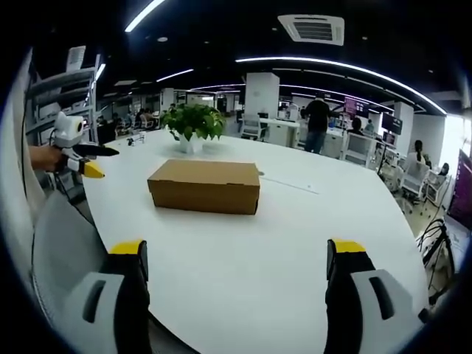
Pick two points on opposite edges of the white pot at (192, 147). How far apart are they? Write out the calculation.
Physical size ≈ 14.3 cm
Opposite edges: (179, 144), (203, 142)
Size in the image = √((203 − 179)² + (144 − 142)²) = 24 px
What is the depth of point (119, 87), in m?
4.28
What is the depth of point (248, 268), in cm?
25.2
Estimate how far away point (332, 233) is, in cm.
32.6
